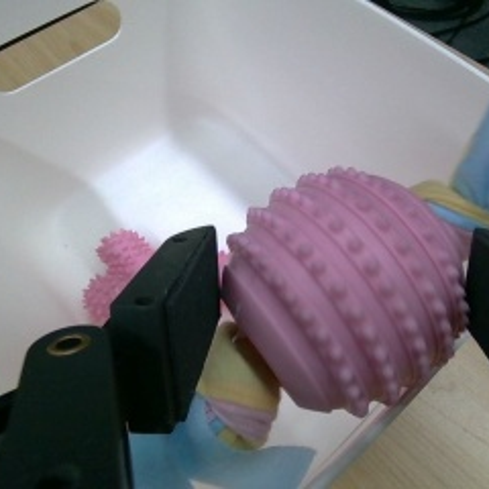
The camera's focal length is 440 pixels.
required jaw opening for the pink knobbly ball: 47 mm
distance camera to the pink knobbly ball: 84 mm
